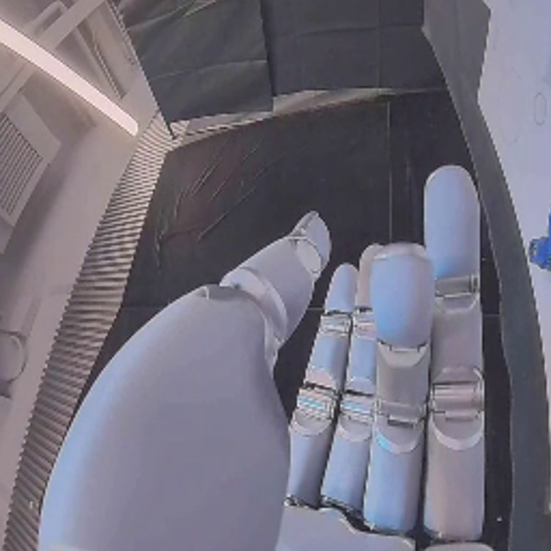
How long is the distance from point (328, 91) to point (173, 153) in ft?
2.739

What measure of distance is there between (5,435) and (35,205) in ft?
3.678

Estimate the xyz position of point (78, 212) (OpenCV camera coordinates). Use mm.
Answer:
(-1205, -357, 1572)

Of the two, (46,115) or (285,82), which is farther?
(46,115)

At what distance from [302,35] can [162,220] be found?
0.850 metres

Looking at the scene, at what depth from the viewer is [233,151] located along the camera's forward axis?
1267mm

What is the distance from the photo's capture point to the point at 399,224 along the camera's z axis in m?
0.805

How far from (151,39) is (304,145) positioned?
743 millimetres

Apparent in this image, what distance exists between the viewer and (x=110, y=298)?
3.978 feet

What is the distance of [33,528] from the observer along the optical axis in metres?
0.810

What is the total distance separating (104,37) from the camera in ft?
7.240

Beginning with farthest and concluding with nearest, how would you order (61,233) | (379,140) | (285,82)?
(61,233), (285,82), (379,140)

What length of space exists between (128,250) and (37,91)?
4.533 feet

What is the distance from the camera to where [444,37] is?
0.426m

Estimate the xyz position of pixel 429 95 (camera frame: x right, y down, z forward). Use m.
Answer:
(0.583, -0.567, 0.988)

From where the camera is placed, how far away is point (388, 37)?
3.106 ft

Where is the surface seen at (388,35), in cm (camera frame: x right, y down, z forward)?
(41.5, -72.4, 94.1)

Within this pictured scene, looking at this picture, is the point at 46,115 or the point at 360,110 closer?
the point at 360,110

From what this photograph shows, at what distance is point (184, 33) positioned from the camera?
1037mm

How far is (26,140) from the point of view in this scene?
1.437 metres

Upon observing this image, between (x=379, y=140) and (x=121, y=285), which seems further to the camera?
(x=121, y=285)

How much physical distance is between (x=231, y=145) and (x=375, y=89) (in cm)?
64.8

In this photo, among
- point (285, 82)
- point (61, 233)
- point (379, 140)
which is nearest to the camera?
point (379, 140)
